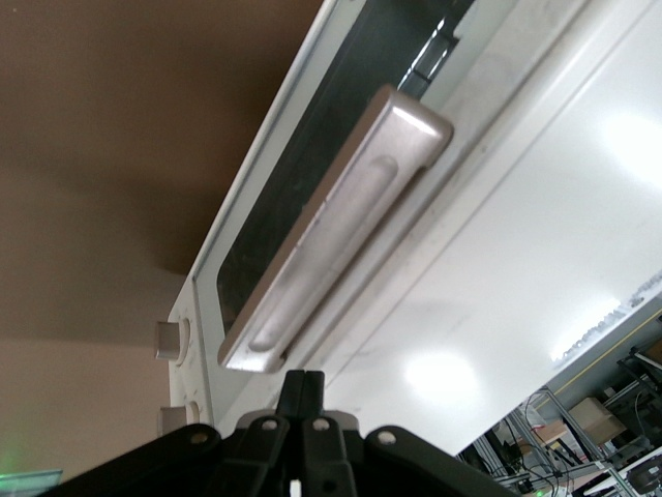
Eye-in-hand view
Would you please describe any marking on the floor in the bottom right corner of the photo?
There is a thin yellow line on the grey floor.

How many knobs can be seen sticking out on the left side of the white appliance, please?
Two knobs can be seen there.

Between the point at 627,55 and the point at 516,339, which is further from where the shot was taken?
The point at 516,339 is farther.

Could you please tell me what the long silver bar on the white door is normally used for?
It is a handle, normally used for pulling the door open.

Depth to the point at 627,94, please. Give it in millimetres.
The depth is 121 mm.

